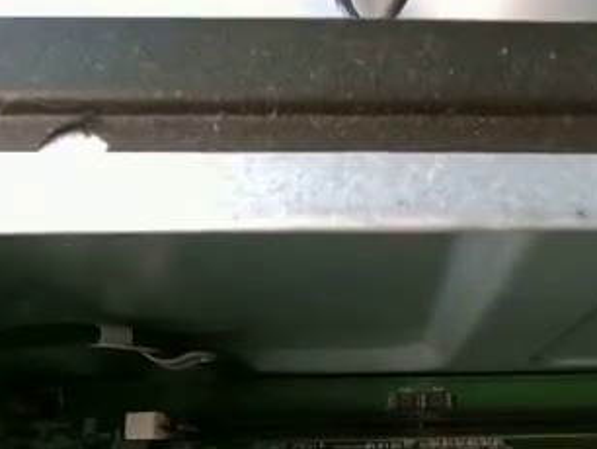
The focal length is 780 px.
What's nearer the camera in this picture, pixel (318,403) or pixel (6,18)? pixel (6,18)
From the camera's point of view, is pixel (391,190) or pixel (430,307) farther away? pixel (430,307)
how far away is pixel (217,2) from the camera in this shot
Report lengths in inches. 11.1
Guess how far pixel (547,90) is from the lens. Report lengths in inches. 2.6
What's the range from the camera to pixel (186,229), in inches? 2.6
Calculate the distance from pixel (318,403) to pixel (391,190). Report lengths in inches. 6.0
